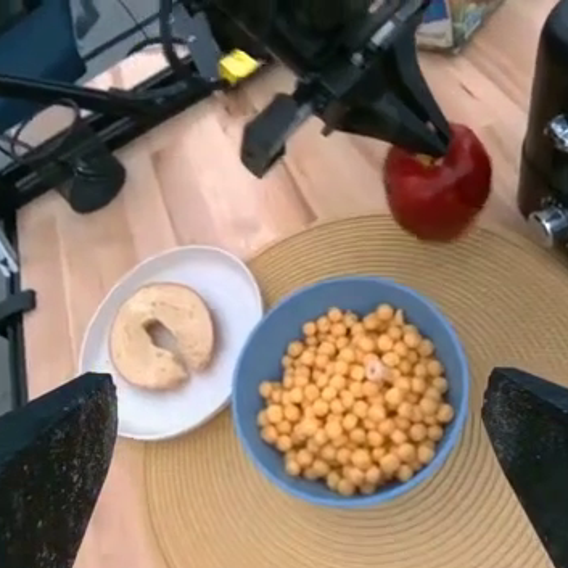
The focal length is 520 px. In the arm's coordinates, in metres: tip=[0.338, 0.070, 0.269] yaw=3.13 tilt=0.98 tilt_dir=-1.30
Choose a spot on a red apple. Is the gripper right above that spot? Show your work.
Red apple: pixel (440, 187)
Going straight down, the gripper lands at: (445, 541)
Offset right in the image ≈ 0.044 m
Offset up in the image ≈ 0.199 m
Image right, in the arm's axes = (cos(yaw), sin(yaw)) = (cos(3.13), sin(3.13)) = (-1.000, 0.012)
Image up, in the arm's axes = (-sin(yaw), cos(yaw)) = (-0.012, -1.000)
Move = offset right × image right + offset up × image up = 0.044 × (-1.000, 0.012) + 0.199 × (-0.012, -1.000) = (-0.046, -0.198) m
Goal = tip + move = (0.338, 0.070) + (-0.046, -0.198) = (0.292, -0.128) m
Length of the move = √((-0.046)² + (-0.198)²) = 0.203 m
Lined up (within 0.02 m)? 0.203 ≥ 0.02, so no
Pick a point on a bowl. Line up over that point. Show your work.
Bowl: pixel (356, 295)
Going straight down, the gripper lands at: (445, 541)
Offset right in the image ≈ -0.027 m
Offset up in the image ≈ 0.156 m
Image right, in the arm's axes = (cos(yaw), sin(yaw)) = (cos(3.13), sin(3.13)) = (-1.000, 0.012)
Image up, in the arm's axes = (-sin(yaw), cos(yaw)) = (-0.012, -1.000)
Move = offset right × image right + offset up × image up = -0.027 × (-1.000, 0.012) + 0.156 × (-0.012, -1.000) = (0.025, -0.156) m
Goal = tip + move = (0.338, 0.070) + (0.025, -0.156) = (0.363, -0.086) m
Length of the move = √(0.025² + (-0.156)²) = 0.158 m
Lined up to begin with (within 0.02 m)? 0.158 ≥ 0.02, so no
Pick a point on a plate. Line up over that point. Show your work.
Plate: pixel (160, 412)
Going straight down, the gripper lands at: (445, 541)
Offset right in the image ≈ -0.213 m
Offset up in the image ≈ 0.109 m
Image right, in the arm's axes = (cos(yaw), sin(yaw)) = (cos(3.13), sin(3.13)) = (-1.000, 0.012)
Image up, in the arm's axes = (-sin(yaw), cos(yaw)) = (-0.012, -1.000)
Move = offset right × image right + offset up × image up = -0.213 × (-1.000, 0.012) + 0.109 × (-0.012, -1.000) = (0.212, -0.112) m
Goal = tip + move = (0.338, 0.070) + (0.212, -0.112) = (0.550, -0.042) m
Length of the move = √(0.212² + (-0.112)²) = 0.240 m
Lined up to begin with (within 0.02 m)? 0.240 ≥ 0.02, so no
